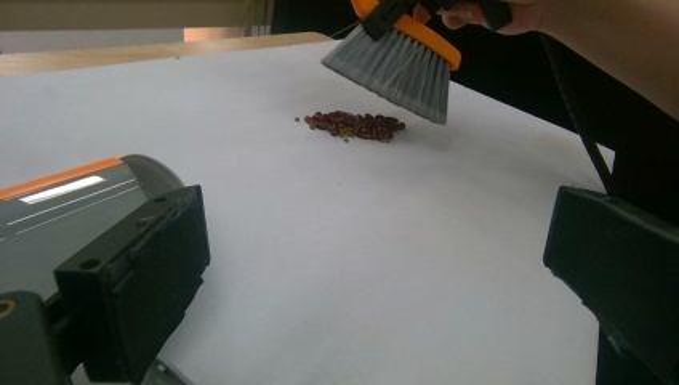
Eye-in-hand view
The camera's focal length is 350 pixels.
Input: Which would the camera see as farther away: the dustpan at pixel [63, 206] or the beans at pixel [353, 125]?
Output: The beans is the more distant one.
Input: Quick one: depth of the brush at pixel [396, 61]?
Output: About 33.5cm.
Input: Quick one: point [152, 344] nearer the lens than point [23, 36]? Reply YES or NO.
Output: YES
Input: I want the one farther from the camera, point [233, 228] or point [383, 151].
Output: Probably point [383, 151].
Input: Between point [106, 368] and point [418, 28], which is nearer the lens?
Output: That would be point [106, 368].
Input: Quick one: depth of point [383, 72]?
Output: 33.2cm or so.
